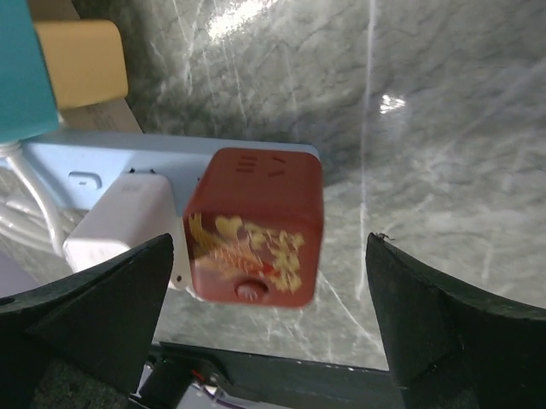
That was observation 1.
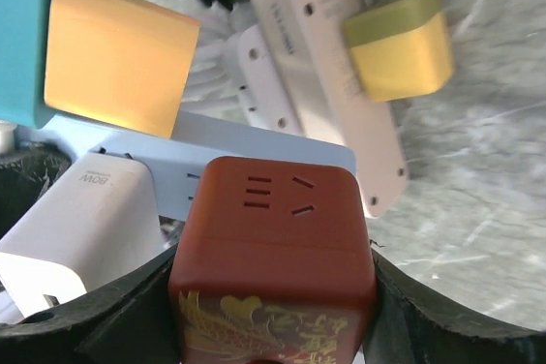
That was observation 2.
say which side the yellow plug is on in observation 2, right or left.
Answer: Right
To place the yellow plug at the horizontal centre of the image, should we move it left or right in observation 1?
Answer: Right
